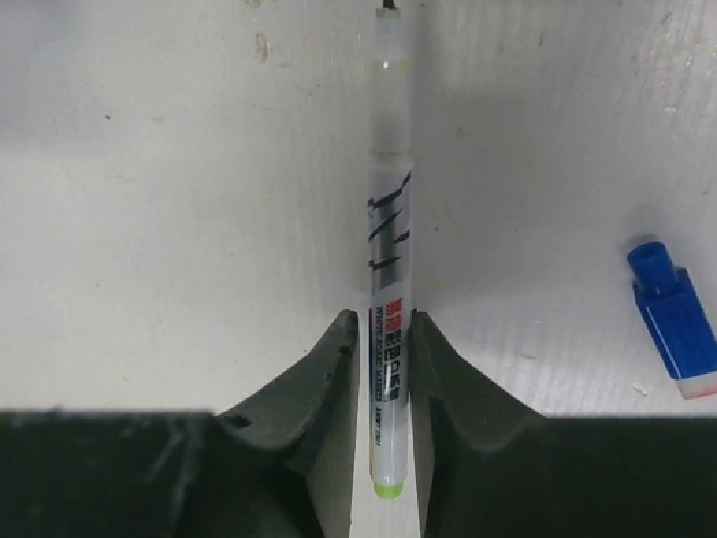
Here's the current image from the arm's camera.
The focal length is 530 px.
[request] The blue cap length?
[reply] approx. 3.4 centimeters
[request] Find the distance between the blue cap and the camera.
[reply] approx. 12.3 centimeters
